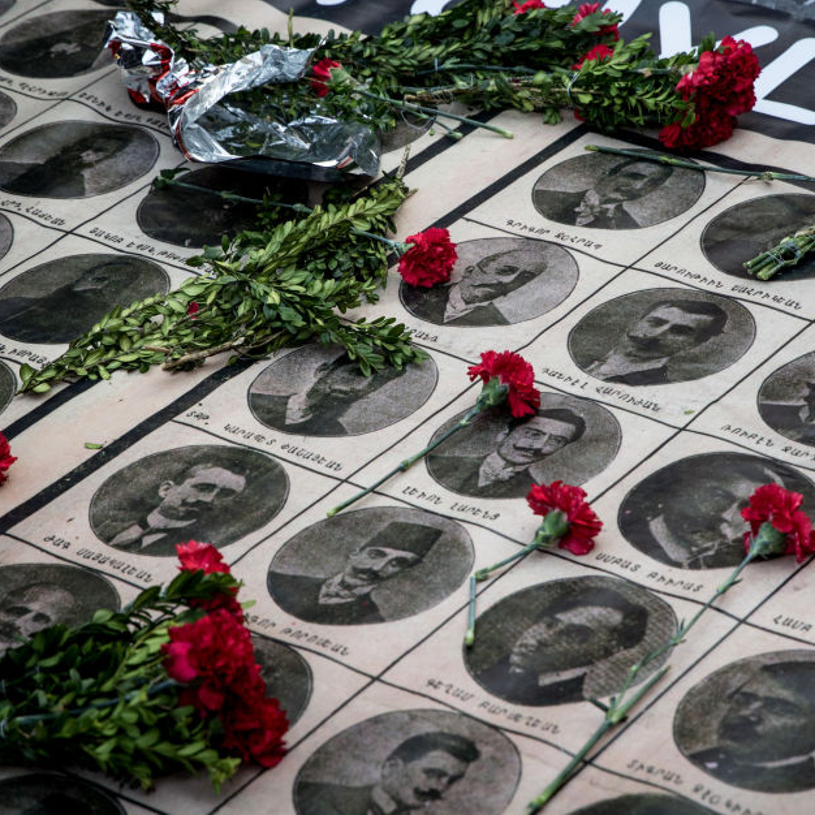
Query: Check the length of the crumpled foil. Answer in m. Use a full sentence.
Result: The longest measurement of the crumpled foil is around 0.25 m.
